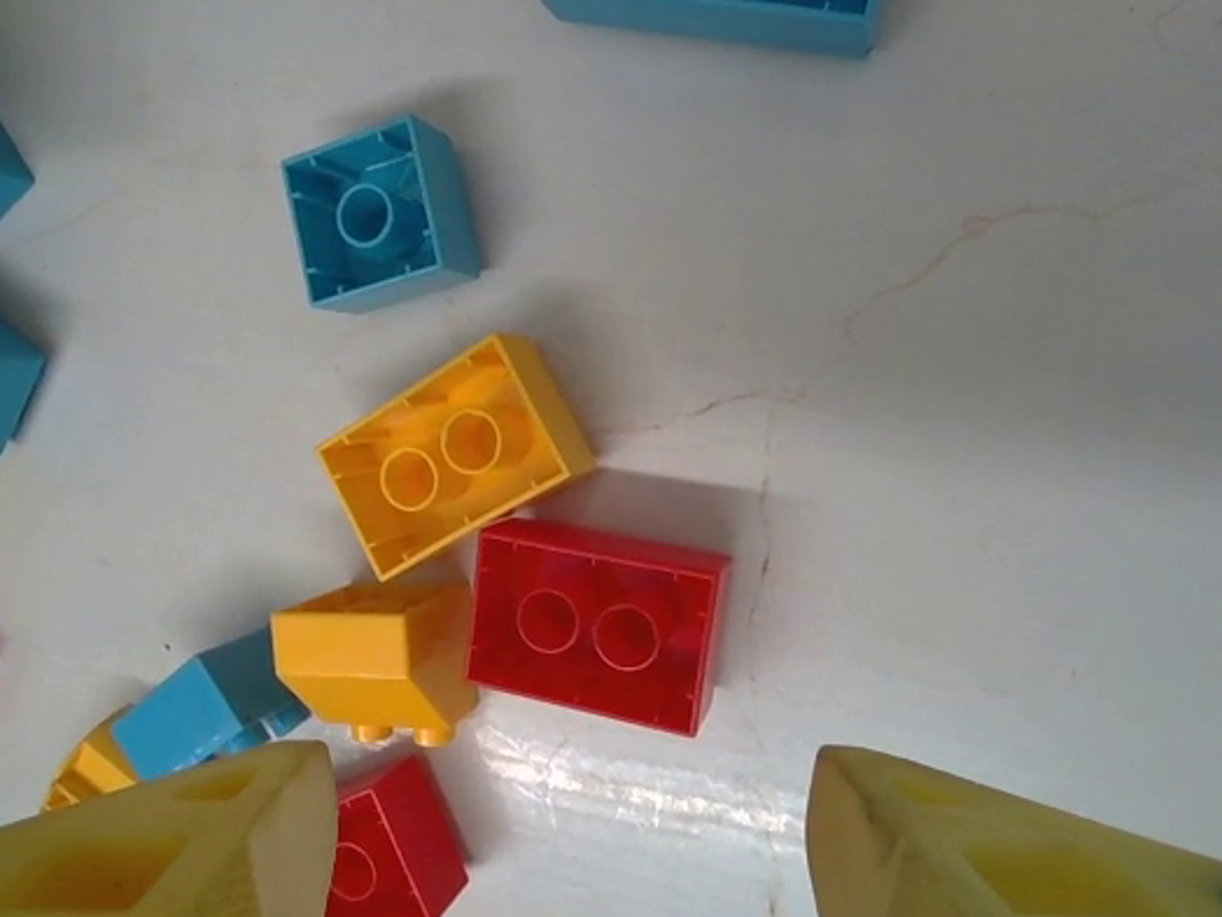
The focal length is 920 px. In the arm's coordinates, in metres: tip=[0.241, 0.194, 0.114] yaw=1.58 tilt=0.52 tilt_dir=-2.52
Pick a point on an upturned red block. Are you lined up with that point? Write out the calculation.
Upturned red block: at (595, 621)
Going straight down, the gripper lands at: (704, 624)
Error right in the image ≈ -0.021 m
Error up in the image ≈ -0.002 m
Image right, in the arm's axes = (cos(yaw), sin(yaw)) = (cos(1.58), sin(1.58)) = (-0.009, 1.000)
Image up, in the arm's axes = (-sin(yaw), cos(yaw)) = (-1.000, -0.009)
Move = error right * image right + error up * image up = -0.021 * (-0.009, 1.000) + (-0.002) * (-1.000, -0.009) = (0.002, -0.021) m
Target = tip + move = (0.241, 0.194) + (0.002, -0.021) = (0.243, 0.173) m
Length of the move = sqrt(0.002^2 + (-0.021)^2) = 0.021 m
Lined up (within 0.02 m)? 0.021 >= 0.02, so no
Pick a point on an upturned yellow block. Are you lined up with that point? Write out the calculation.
Upturned yellow block: at (453, 456)
Going straight down, the gripper lands at: (704, 624)
Error right in the image ≈ -0.051 m
Error up in the image ≈ 0.029 m
Image right, in the arm's axes = (cos(yaw), sin(yaw)) = (cos(1.58), sin(1.58)) = (-0.009, 1.000)
Image up, in the arm's axes = (-sin(yaw), cos(yaw)) = (-1.000, -0.009)
Move = error right * image right + error up * image up = -0.051 * (-0.009, 1.000) + 0.029 * (-1.000, -0.009) = (-0.029, -0.051) m
Target = tip + move = (0.241, 0.194) + (-0.029, -0.051) = (0.212, 0.143) m
Length of the move = sqrt((-0.029)^2 + (-0.051)^2) = 0.059 m
Lined up (within 0.02 m)? 0.059 >= 0.02, so no
